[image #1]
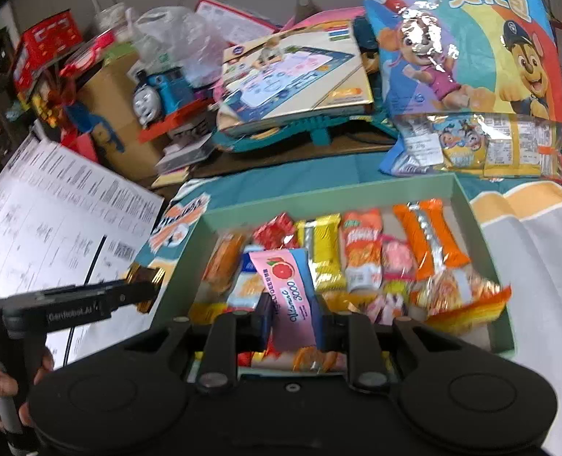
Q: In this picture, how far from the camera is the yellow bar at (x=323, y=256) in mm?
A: approximately 318 millimeters
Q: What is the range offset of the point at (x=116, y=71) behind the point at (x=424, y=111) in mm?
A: approximately 209 millimeters
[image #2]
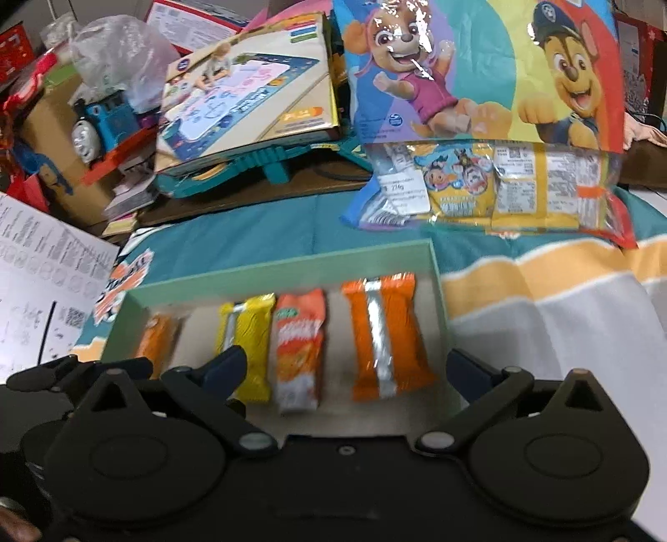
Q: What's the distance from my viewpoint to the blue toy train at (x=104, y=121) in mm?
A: approximately 413 millimeters
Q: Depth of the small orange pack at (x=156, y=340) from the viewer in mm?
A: approximately 306 millimeters
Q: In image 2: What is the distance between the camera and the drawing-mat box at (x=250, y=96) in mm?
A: approximately 390 millimeters
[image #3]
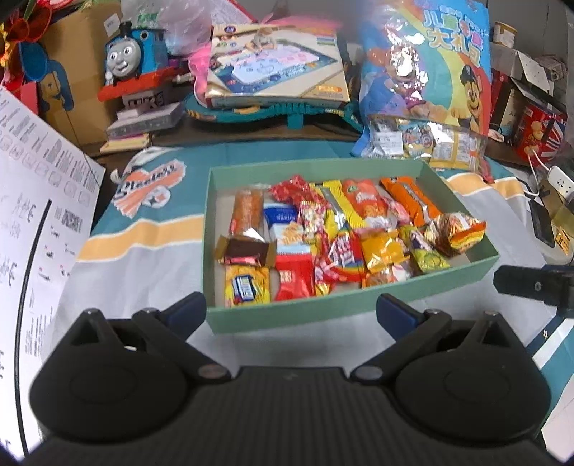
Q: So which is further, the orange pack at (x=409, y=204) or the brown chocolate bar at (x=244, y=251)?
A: the orange pack
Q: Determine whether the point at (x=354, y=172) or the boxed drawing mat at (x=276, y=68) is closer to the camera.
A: the point at (x=354, y=172)
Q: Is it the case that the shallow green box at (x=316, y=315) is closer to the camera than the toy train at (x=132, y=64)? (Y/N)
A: Y
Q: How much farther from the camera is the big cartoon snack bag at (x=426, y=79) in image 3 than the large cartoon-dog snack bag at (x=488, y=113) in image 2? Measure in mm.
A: 199 millimeters
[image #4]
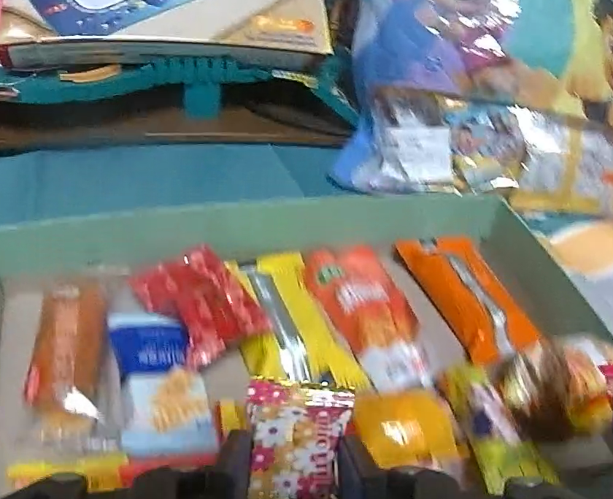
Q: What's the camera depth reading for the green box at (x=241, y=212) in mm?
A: approximately 352 millimeters
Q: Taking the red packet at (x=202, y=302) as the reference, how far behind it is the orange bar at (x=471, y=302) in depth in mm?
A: approximately 55 millimeters
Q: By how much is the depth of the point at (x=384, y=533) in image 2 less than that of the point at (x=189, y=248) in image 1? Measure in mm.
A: 350 millimeters
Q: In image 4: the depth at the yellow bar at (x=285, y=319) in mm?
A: approximately 320 millimeters
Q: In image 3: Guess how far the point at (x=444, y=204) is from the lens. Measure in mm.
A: approximately 400 millimeters
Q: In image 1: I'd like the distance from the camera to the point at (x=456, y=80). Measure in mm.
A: approximately 294 millimeters
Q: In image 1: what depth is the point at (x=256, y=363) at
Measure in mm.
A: approximately 265 millimeters
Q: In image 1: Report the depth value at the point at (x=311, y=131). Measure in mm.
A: approximately 522 millimeters
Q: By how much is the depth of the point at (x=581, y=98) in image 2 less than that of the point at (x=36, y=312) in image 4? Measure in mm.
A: 116 millimeters
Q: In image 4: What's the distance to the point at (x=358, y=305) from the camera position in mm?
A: approximately 351 millimeters
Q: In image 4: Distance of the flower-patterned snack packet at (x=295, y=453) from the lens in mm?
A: approximately 145 millimeters
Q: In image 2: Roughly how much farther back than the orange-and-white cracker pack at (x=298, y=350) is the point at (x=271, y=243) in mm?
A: approximately 128 millimeters
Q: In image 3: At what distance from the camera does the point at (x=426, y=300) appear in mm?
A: approximately 302 millimeters
